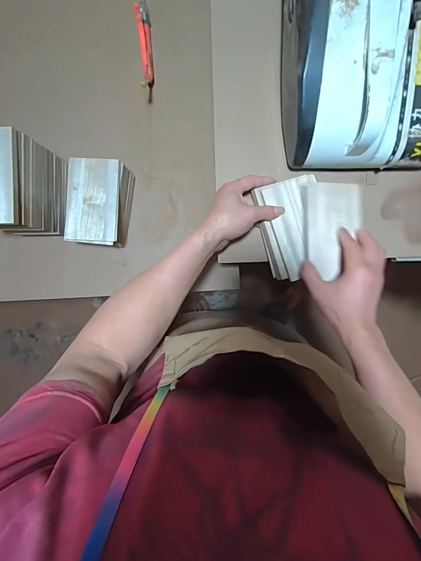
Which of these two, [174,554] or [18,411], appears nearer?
[174,554]

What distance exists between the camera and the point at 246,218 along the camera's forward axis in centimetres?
45.6

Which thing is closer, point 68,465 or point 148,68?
point 68,465

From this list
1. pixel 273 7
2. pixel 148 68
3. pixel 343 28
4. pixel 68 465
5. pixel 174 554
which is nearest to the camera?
pixel 174 554

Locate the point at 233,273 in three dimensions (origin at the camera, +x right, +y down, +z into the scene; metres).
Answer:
(0.053, -0.017, 0.685)

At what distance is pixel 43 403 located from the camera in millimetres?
251

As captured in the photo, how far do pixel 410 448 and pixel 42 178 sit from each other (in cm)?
73.8

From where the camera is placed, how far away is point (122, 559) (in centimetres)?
13.7

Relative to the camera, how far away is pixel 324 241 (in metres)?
0.49

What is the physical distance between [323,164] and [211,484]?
0.48 m

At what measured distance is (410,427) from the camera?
382 millimetres

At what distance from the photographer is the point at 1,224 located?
50.9 cm

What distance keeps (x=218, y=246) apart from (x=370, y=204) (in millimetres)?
305

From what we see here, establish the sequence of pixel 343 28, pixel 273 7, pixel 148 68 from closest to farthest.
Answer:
pixel 343 28 < pixel 273 7 < pixel 148 68

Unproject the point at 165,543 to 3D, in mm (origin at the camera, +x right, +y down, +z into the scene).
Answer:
(-22, 126, 145)

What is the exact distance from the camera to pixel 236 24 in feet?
1.75

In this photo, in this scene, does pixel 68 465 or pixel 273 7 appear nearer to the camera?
pixel 68 465

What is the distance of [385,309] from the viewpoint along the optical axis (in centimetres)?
158.3

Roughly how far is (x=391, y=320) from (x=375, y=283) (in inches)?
53.88

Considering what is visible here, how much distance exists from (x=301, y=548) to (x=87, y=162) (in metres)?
0.64

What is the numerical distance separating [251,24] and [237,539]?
0.70m

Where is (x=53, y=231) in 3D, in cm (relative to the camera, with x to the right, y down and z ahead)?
(-33.2, -10.4, 64.1)

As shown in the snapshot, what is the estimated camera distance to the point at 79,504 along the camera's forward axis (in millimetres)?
162
